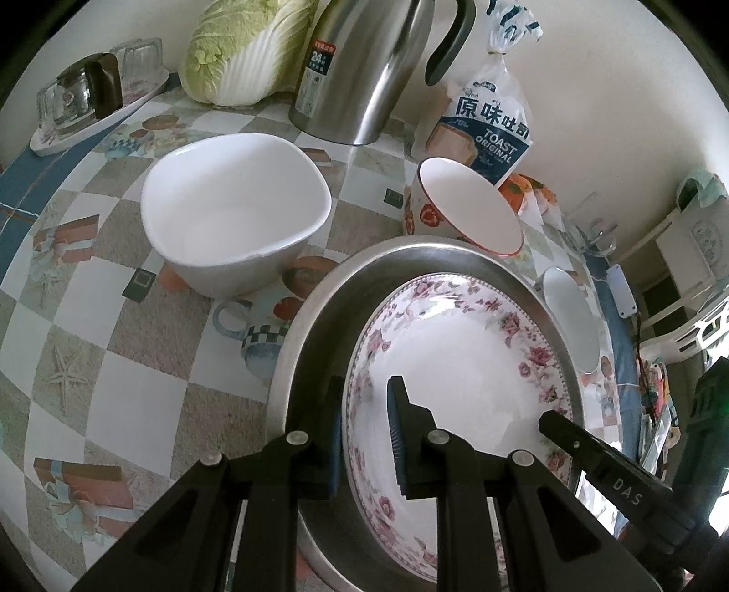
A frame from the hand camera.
| closest to lens, the point at (214, 124) or the point at (250, 398) | The point at (250, 398). |
| range to the point at (566, 370) | 17.8cm. |
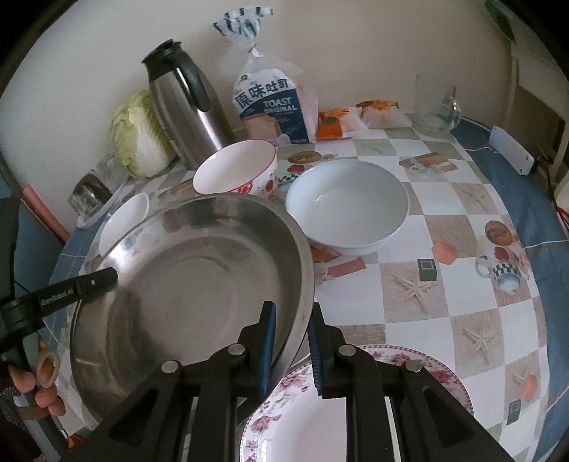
| closest to lens, the point at (169, 356) or the point at (314, 435) | The point at (314, 435). |
| range to the point at (340, 267) | 21.0cm. |
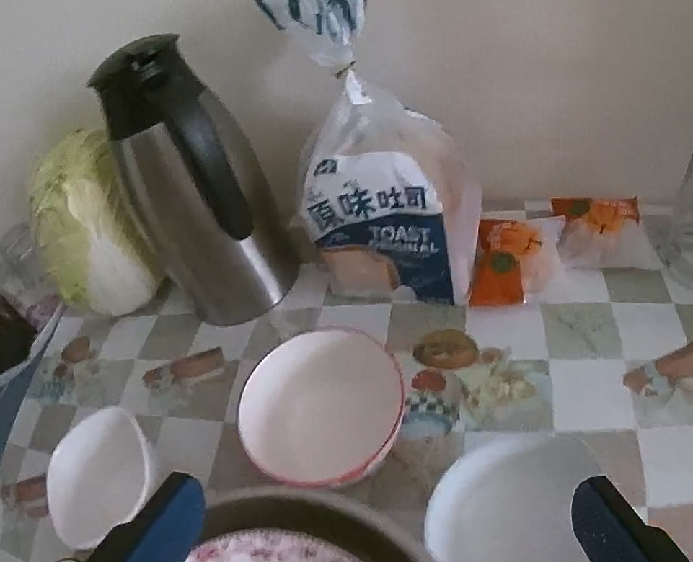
| closest to lens, the point at (239, 475) or the point at (298, 509) | The point at (298, 509). |
| range to the point at (137, 349) | 44.1cm. |
